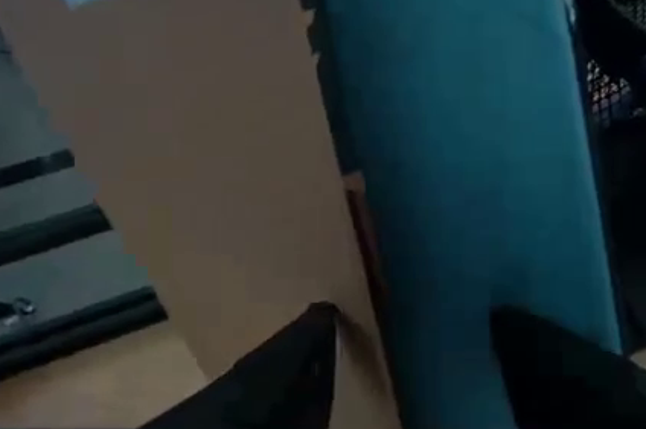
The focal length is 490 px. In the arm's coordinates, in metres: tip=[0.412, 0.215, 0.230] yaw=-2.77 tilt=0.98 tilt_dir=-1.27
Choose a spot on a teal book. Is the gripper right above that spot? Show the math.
Teal book: pixel (466, 190)
Where the gripper would land: (416, 326)
Error right in the image ≈ 0.004 m
Error up in the image ≈ 0.013 m
Image right, in the arm's axes = (cos(yaw), sin(yaw)) = (cos(-2.77), sin(-2.77)) = (-0.932, -0.363)
Image up, in the arm's axes = (-sin(yaw), cos(yaw)) = (0.363, -0.932)
Move = error right × image right + error up × image up = 0.004 × (-0.932, -0.363) + 0.013 × (0.363, -0.932) = (0.001, -0.014) m
New position = tip + move = (0.412, 0.215) + (0.001, -0.014) = (0.413, 0.201) m
Distance to move = √(0.001² + (-0.014)²) = 0.014 m
Lined up (within 0.02 m)? 0.014 < 0.02, so yes
